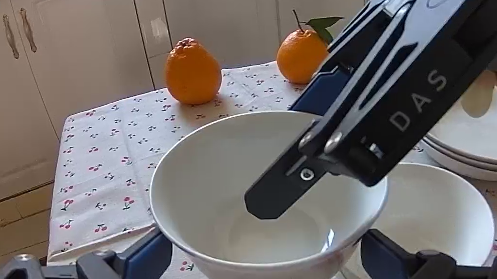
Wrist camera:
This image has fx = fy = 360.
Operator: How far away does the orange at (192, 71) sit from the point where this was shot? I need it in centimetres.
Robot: ~47.5 centimetres
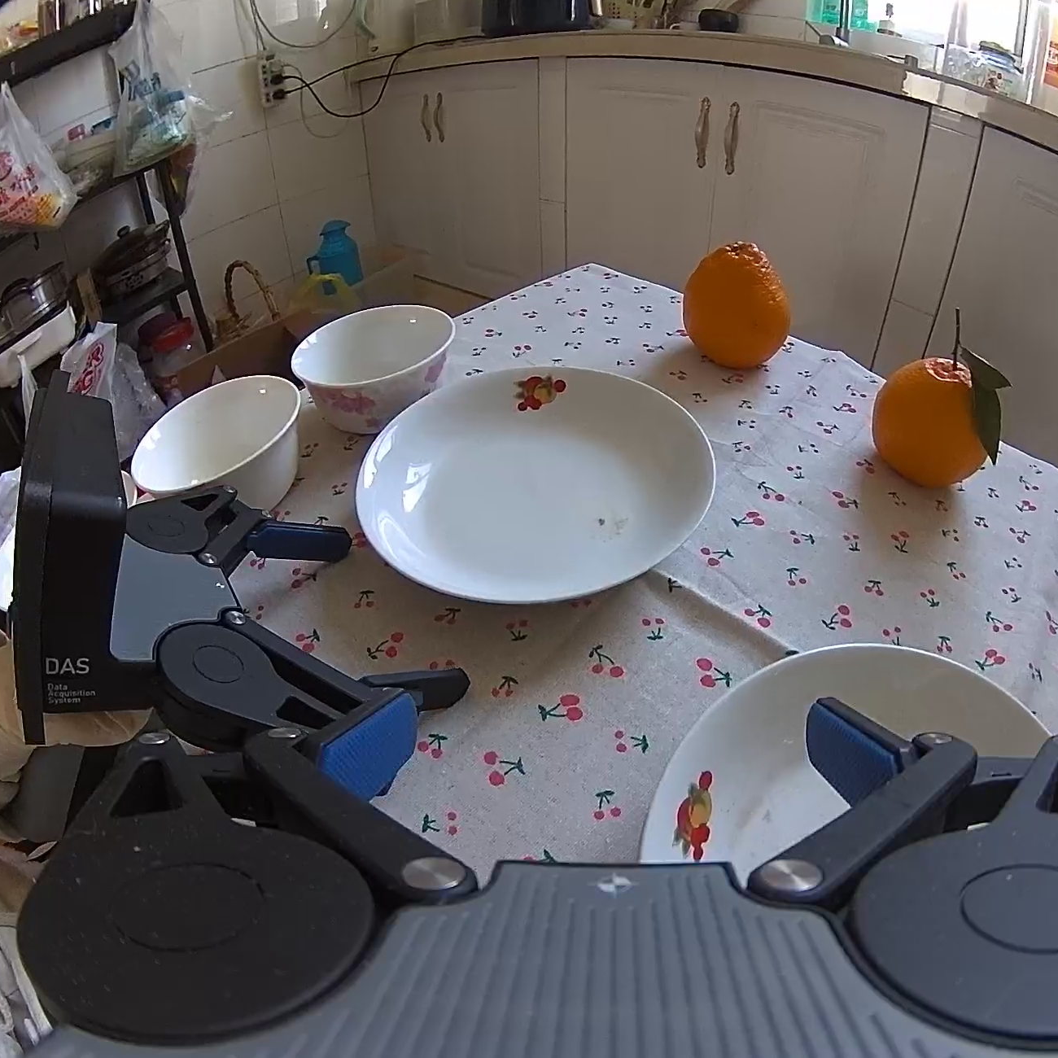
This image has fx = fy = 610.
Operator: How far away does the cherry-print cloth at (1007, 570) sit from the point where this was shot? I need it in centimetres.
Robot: ~30.9 centimetres
